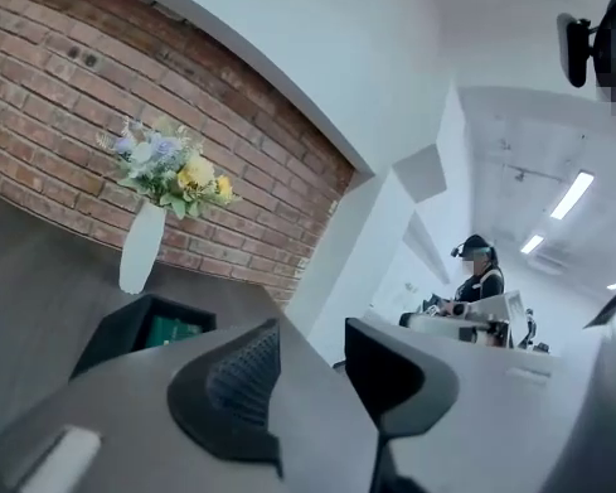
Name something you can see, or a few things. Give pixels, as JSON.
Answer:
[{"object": "packet", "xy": [173, 330]}, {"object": "container", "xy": [114, 333]}]

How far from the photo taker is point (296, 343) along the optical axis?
52.4 cm

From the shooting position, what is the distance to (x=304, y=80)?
436 millimetres

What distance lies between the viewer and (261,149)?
58.3 cm

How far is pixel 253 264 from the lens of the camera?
739mm

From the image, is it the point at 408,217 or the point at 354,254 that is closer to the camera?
the point at 354,254

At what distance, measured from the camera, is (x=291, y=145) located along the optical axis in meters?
0.64

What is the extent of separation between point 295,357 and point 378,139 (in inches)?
33.43

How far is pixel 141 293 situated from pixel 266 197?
1.587 feet

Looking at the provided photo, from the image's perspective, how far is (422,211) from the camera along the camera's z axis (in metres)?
1.18

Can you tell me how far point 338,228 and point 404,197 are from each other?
41.2 centimetres

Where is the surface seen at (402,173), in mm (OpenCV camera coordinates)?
(442, -338, 790)

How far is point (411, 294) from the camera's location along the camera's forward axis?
6.911 feet

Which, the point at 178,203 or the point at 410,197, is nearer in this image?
the point at 178,203

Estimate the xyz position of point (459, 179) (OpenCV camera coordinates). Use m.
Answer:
(1.667, -0.713, 1.674)

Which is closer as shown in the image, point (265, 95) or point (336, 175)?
point (265, 95)

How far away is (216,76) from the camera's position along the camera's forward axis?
0.40 metres

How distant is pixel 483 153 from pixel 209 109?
308.7 cm
